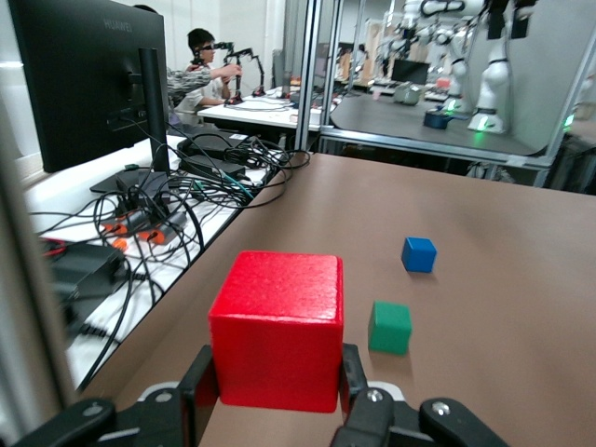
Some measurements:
If the blue cube seen at x=419, y=253 is the target, which direction of camera turn would correct the aim, left or right? Right.
If I nudge the blue cube seen at x=419, y=253 closer to the red block seen at x=276, y=314, which way does it travel in the photo, right or left? Left.
A robot ignoring depth compares the image sizes of the red block seen at x=276, y=314 and the blue cube seen at x=419, y=253. Would it overestimate or underestimate the true size of the blue cube seen at x=419, y=253 relative to the red block seen at x=276, y=314? Underestimate.
